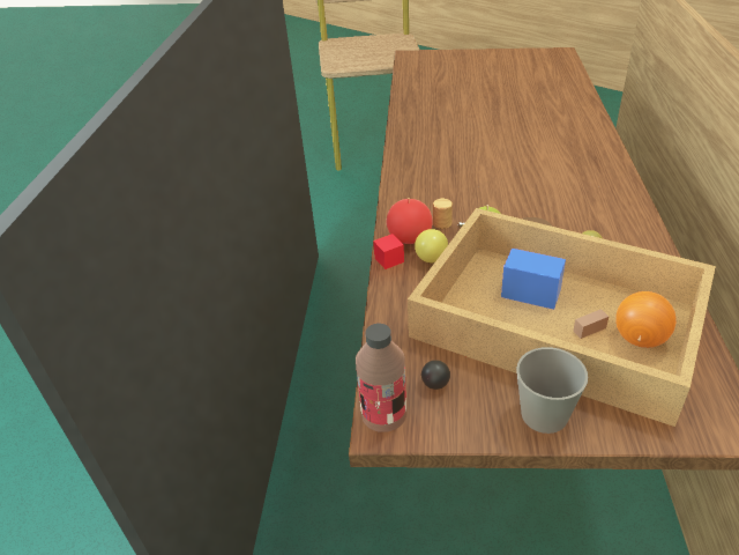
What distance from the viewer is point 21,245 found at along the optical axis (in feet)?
2.21

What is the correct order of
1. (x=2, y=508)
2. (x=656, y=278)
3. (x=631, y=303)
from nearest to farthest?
(x=631, y=303), (x=656, y=278), (x=2, y=508)

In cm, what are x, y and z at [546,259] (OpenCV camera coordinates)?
(27.4, -2.8, 96.2)

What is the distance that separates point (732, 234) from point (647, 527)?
739mm

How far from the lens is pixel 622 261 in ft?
3.18

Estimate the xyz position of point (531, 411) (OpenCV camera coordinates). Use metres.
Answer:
(0.201, 0.165, 0.772)

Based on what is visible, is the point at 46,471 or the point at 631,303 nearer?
the point at 631,303

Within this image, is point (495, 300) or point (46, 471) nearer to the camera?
point (495, 300)

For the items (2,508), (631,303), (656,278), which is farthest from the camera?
(2,508)

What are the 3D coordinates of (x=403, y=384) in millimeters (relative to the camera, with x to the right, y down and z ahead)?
(43, 132, 782)

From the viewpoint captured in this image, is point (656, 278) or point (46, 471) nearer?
point (656, 278)

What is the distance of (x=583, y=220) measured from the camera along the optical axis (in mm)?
1151

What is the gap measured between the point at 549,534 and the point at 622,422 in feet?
2.70

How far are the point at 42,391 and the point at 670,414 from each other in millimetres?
750

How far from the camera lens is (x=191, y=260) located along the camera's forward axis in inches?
44.73

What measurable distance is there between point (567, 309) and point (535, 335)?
0.550 feet

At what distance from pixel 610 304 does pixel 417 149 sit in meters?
0.60

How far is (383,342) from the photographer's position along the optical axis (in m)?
0.74

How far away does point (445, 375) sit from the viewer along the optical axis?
84.0cm

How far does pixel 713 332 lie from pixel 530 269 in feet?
0.93

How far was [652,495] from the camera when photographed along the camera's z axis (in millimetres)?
1549

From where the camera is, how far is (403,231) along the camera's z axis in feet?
3.55

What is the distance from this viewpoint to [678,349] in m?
0.88
